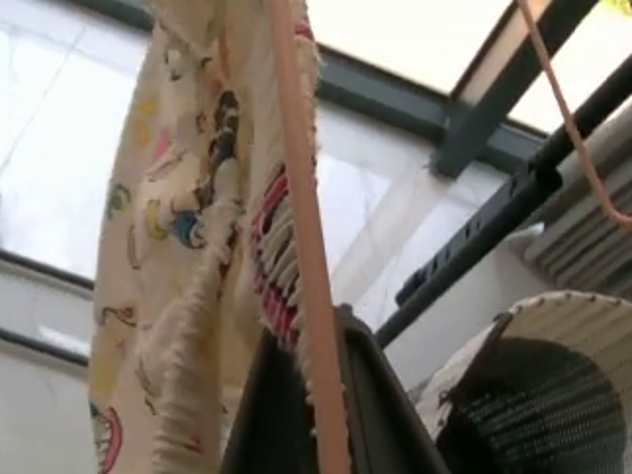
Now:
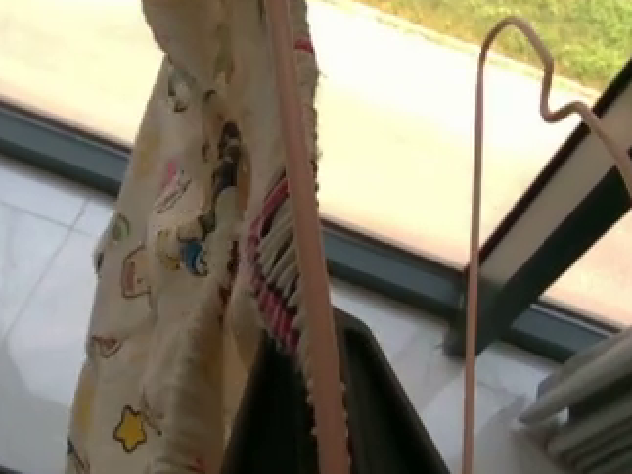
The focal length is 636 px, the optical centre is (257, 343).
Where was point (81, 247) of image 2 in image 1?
[83, 66]
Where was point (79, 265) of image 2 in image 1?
[81, 82]
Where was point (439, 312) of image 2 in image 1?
[427, 134]
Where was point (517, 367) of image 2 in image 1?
[491, 184]
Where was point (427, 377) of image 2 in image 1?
[415, 195]
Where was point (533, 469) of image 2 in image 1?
[510, 274]
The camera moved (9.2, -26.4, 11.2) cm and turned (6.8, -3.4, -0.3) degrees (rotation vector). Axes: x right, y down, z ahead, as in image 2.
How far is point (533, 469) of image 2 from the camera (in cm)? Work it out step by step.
Match in image 1: (510, 274)
Lens distortion: small
Without the rotation = (510, 274) rotated by (-6.8, 3.4, 0.3) degrees = (553, 350)
Parallax in y = 350 − 469 = -119 px
Pixels from centre = 350 − 343 = 7 px
Depth = (focal length × move down − pixels from centre × move ahead) ÷ parallax = (636 × (-26.4) − 7 × 11.2) ÷ (-119) = (-16790.4 − 78.4) ÷ (-119) = -16868.8 ÷ (-119) = 141.8 cm
